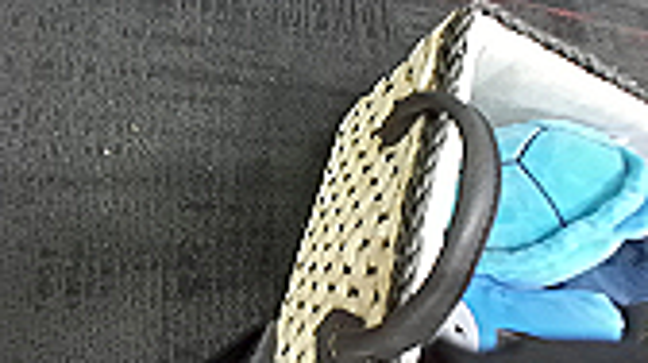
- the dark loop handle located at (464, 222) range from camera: 115 millimetres
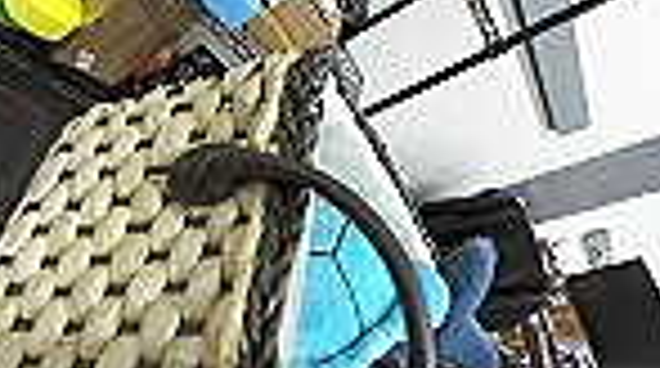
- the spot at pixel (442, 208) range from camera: 1646 millimetres
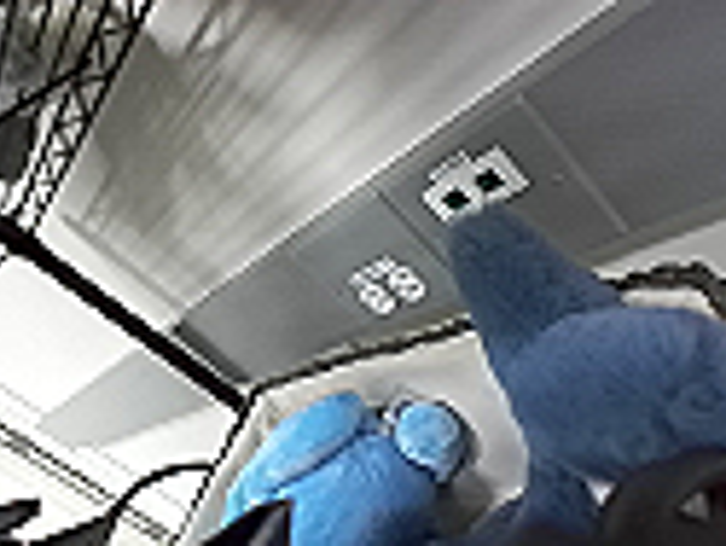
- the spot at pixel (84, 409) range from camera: 1120 millimetres
